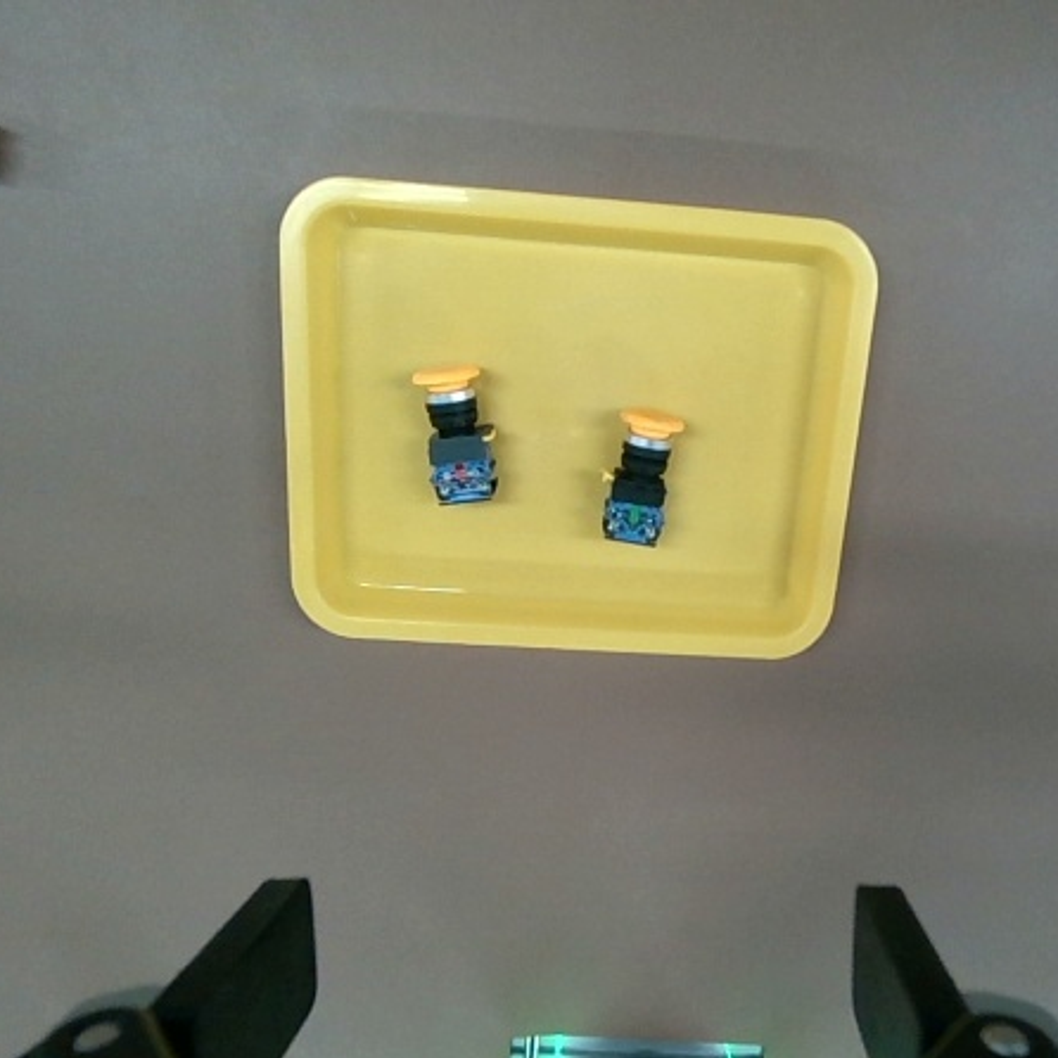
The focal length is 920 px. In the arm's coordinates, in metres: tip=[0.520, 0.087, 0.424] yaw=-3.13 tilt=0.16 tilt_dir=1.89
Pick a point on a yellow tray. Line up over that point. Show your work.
Yellow tray: at (594, 307)
Where the gripper would land: (598, 488)
Offset right in the image ≈ 0.000 m
Offset up in the image ≈ 0.110 m
Image right, in the arm's axes = (cos(yaw), sin(yaw)) = (cos(-3.13), sin(-3.13)) = (-1.000, -0.012)
Image up, in the arm's axes = (-sin(yaw), cos(yaw)) = (0.012, -1.000)
Move = offset right · image right + offset up · image up = 0.000 · (-1.000, -0.012) + 0.110 · (0.012, -1.000) = (0.001, -0.110) m
New position = tip + move = (0.520, 0.087) + (0.001, -0.110) = (0.521, -0.023) m
Length of the move = √(0.001² + (-0.110)²) = 0.110 m
Lined up before the move (within 0.02 m)? 0.110 ≥ 0.02, so no
